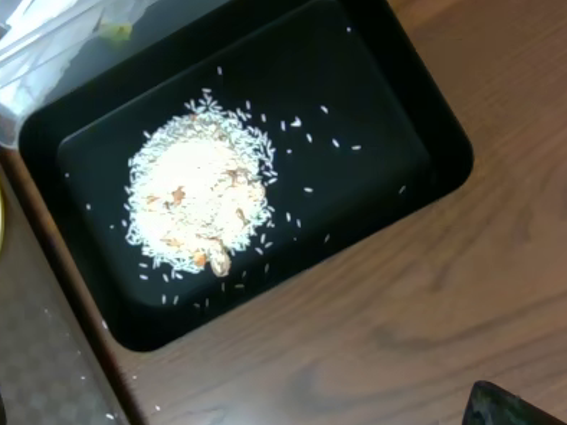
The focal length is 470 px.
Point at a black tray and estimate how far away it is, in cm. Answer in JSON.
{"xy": [310, 51], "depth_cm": 35.1}
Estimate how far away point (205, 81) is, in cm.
35.5
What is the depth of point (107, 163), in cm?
35.8
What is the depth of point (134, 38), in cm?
33.5
